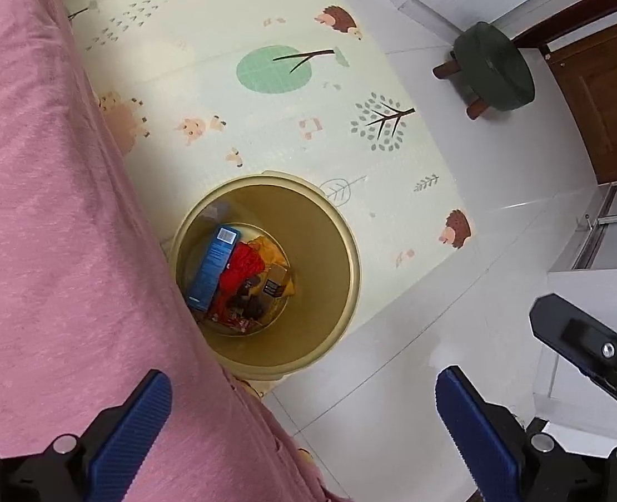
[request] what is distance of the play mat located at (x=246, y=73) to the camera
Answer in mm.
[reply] About 758 millimetres.
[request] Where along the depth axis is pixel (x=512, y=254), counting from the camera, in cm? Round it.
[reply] About 111 centimetres.
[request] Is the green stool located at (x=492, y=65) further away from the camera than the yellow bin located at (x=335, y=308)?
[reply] Yes.
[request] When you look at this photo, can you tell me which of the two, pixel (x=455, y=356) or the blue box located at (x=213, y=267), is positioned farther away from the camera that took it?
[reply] Pixel (x=455, y=356).
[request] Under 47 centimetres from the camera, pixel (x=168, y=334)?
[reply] Yes.
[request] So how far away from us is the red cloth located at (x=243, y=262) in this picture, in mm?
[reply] About 650 millimetres.
